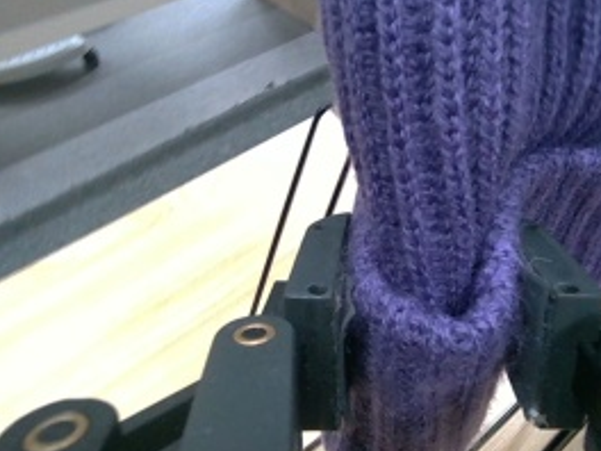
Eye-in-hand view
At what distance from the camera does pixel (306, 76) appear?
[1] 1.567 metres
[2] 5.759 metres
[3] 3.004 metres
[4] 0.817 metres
1
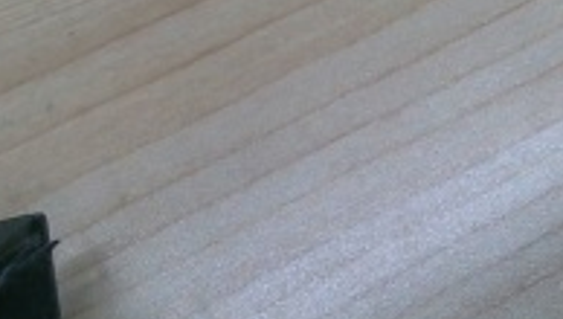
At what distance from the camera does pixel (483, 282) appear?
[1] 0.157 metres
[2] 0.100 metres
2
